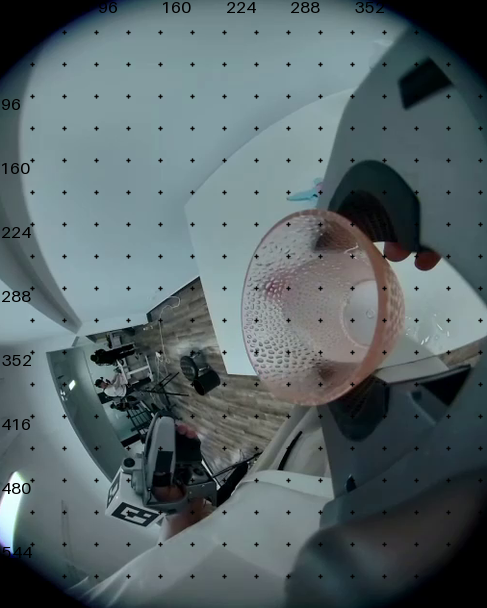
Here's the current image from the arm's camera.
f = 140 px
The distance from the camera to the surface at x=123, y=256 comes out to 70.5 centimetres.
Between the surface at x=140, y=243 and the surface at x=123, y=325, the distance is 260.5 centimetres.
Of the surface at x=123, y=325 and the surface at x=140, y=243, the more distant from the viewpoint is the surface at x=123, y=325.
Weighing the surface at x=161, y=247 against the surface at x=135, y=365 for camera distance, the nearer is the surface at x=161, y=247.
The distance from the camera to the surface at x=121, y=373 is 276.5 centimetres.
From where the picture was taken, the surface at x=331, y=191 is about 6.3 centimetres away.
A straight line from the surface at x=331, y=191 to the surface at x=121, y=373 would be 445.8 centimetres long.
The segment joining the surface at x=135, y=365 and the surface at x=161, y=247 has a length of 498.0 centimetres.
